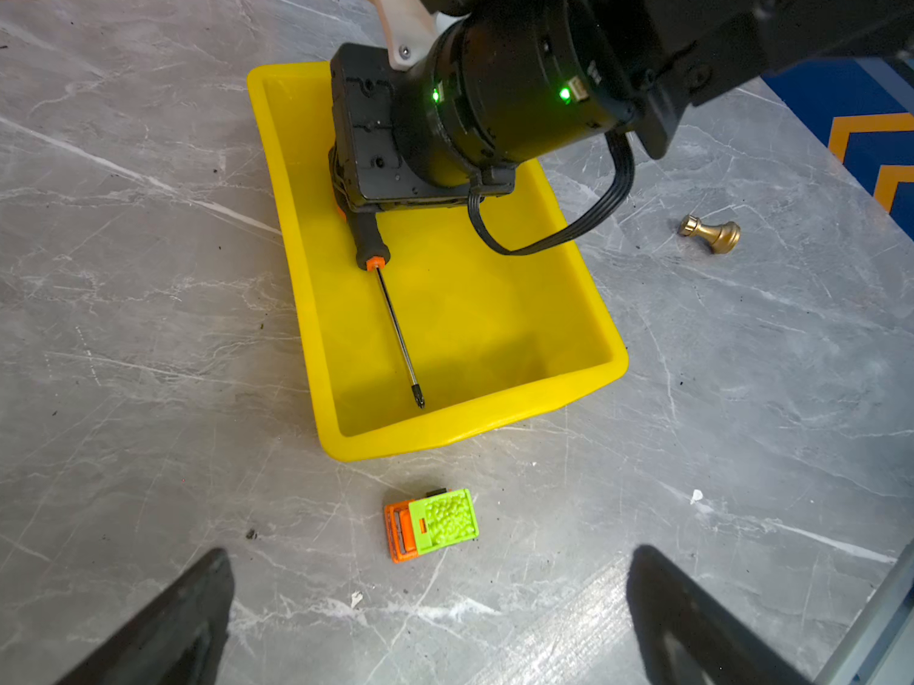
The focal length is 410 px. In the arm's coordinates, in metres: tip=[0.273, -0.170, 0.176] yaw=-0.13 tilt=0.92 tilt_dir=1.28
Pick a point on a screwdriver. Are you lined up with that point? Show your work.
Screwdriver: pixel (371, 242)
Going straight down, the gripper lands at: (375, 555)
Gap right in the picture ≈ -0.016 m
Gap up in the picture ≈ 0.186 m
Picture right, in the arm's axes = (cos(yaw), sin(yaw)) = (cos(-0.13), sin(-0.13)) = (0.992, -0.130)
Picture up, in the arm's axes = (-sin(yaw), cos(yaw)) = (0.130, 0.992)
Move = gap right × picture right + gap up × picture up = -0.016 × (0.992, -0.130) + 0.186 × (0.130, 0.992) = (0.008, 0.187) m
Target = tip + move = (0.273, -0.170) + (0.008, 0.187) = (0.281, 0.017) m
Distance to move = √(0.008² + 0.187²) = 0.187 m
Lined up (within 0.02 m)? 0.187 ≥ 0.02, so no
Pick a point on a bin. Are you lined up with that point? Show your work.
Bin: pixel (471, 431)
Going straight down, the gripper lands at: (375, 555)
Gap right in the picture ≈ 0.038 m
Gap up in the picture ≈ 0.053 m
Picture right, in the arm's axes = (cos(yaw), sin(yaw)) = (cos(-0.13), sin(-0.13)) = (0.992, -0.130)
Picture up, in the arm's axes = (-sin(yaw), cos(yaw)) = (0.130, 0.992)
Move = gap right × picture right + gap up × picture up = 0.038 × (0.992, -0.130) + 0.053 × (0.130, 0.992) = (0.045, 0.048) m
Target = tip + move = (0.273, -0.170) + (0.045, 0.048) = (0.318, -0.122) m
Distance to move = √(0.045² + 0.048²) = 0.066 m
Lined up (within 0.02 m)? 0.066 ≥ 0.02, so no
